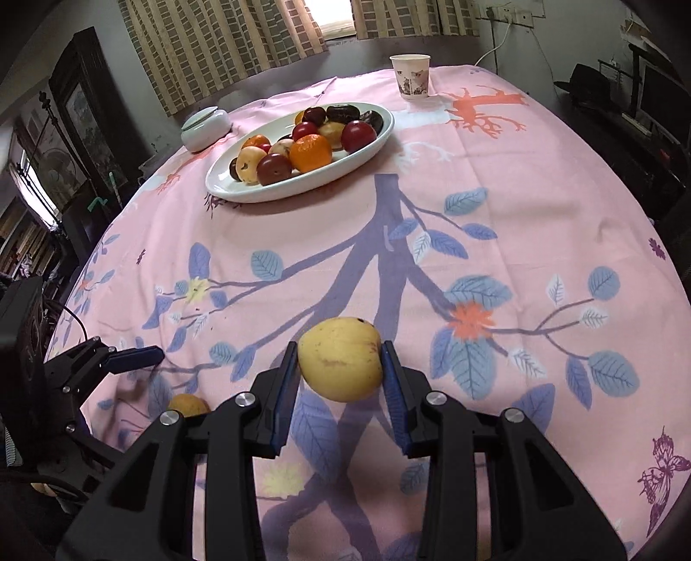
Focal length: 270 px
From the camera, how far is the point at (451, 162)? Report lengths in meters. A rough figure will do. 0.23 m
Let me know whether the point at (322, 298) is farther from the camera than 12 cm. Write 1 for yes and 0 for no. 1
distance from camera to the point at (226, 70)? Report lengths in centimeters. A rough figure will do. 88 cm
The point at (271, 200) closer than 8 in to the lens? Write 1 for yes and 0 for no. 0
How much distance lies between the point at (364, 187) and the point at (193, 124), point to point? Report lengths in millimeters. 537 mm
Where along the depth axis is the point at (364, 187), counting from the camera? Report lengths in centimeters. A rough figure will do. 24 cm
